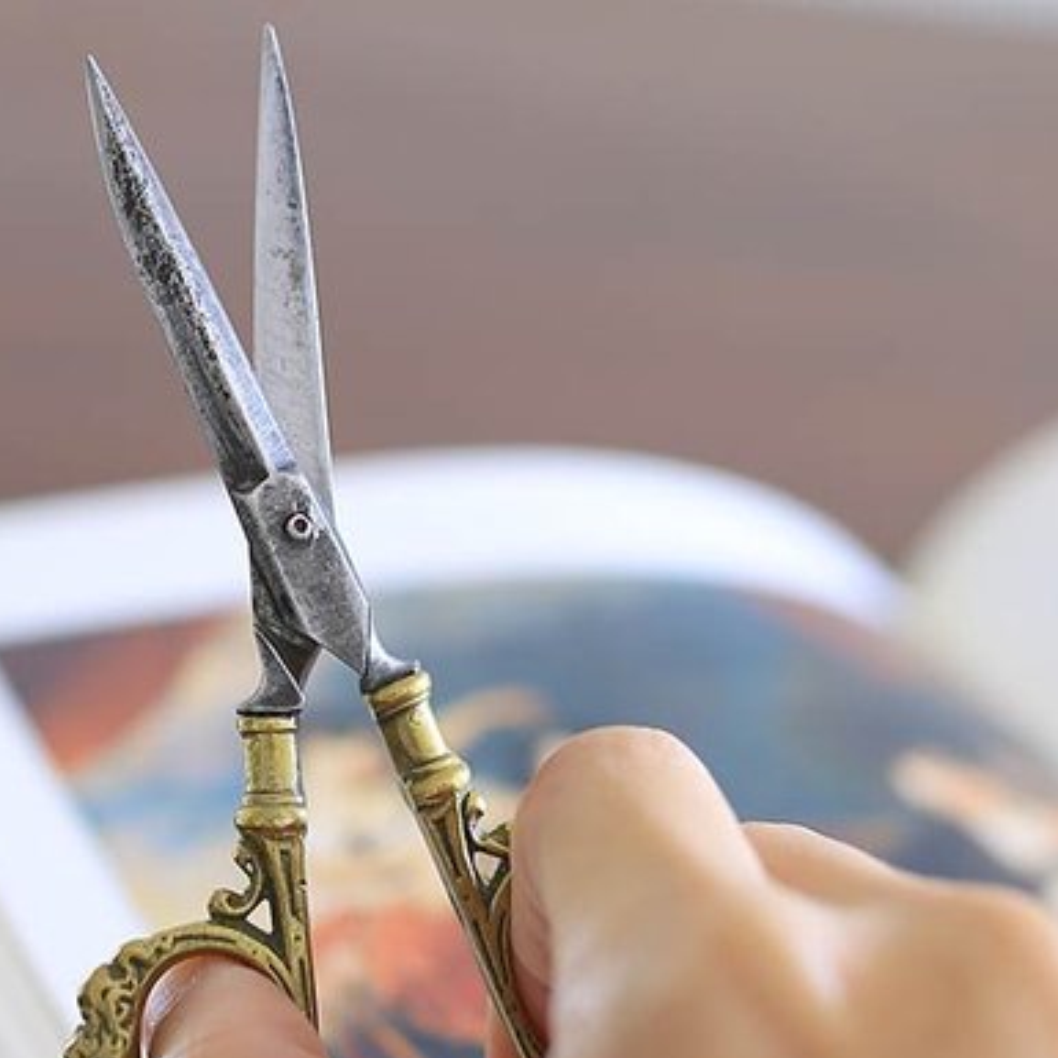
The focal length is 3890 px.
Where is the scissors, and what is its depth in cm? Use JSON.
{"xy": [287, 622], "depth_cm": 39.1}
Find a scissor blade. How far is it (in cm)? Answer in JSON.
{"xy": [287, 278], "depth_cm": 40.2}
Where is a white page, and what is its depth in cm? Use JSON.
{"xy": [199, 567], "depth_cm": 56.0}
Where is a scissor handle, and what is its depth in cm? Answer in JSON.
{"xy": [218, 935], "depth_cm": 37.9}
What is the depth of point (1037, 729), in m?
0.575
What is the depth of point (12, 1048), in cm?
45.4
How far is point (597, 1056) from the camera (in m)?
0.336
